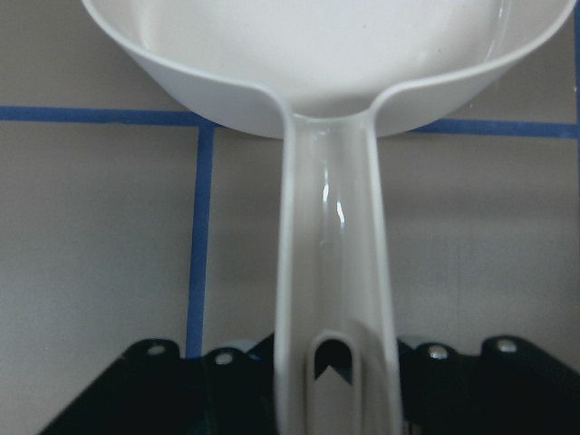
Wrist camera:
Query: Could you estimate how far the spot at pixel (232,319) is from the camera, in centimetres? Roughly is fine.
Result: approx. 26 centimetres
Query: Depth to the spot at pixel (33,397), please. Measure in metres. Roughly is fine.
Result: approx. 0.25 metres
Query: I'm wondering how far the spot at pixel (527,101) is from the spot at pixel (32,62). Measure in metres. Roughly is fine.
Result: approx. 0.32 metres
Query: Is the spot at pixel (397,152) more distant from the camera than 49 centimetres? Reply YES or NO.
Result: NO
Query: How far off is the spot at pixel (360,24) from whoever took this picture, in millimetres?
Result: approx. 211 millimetres
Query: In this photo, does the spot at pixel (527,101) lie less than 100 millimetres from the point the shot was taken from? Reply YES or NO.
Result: NO
